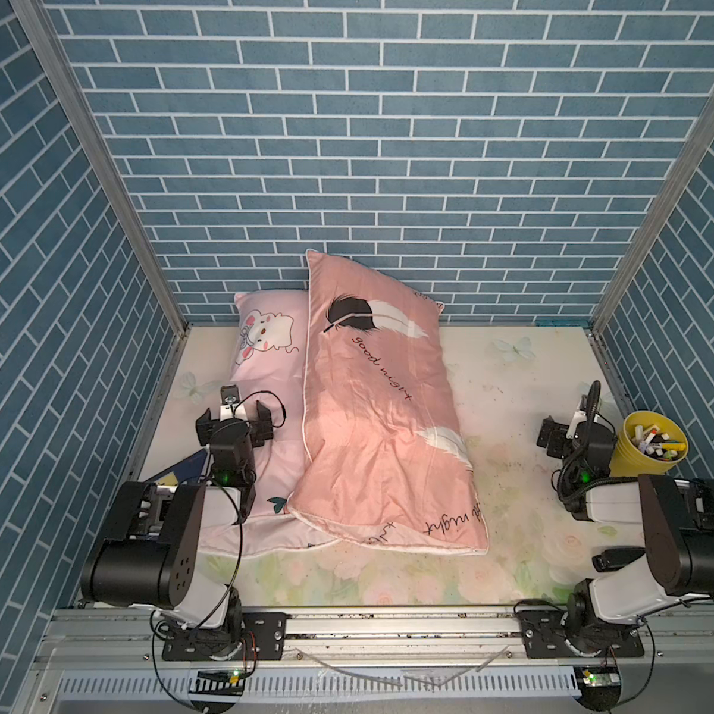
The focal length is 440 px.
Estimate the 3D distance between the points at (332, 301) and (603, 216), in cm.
66.0
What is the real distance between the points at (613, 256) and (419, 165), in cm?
56.2
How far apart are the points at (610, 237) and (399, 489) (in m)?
0.790
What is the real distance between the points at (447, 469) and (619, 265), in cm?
71.1
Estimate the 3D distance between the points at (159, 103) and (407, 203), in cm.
52.4
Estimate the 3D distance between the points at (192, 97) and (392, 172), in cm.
40.7
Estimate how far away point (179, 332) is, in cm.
125.8
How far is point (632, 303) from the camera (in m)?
1.124
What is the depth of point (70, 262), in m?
0.822
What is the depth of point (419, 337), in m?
1.097
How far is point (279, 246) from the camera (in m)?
1.079
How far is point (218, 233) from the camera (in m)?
1.048
